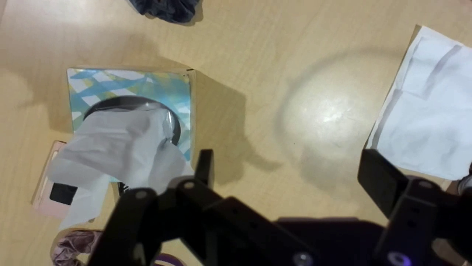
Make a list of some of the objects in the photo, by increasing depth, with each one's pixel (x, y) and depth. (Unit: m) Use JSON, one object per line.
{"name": "white tissue", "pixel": [135, 148], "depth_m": 0.187}
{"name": "pink compact case", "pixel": [42, 202], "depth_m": 0.405}
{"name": "white tissue", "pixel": [423, 125], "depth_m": 0.437}

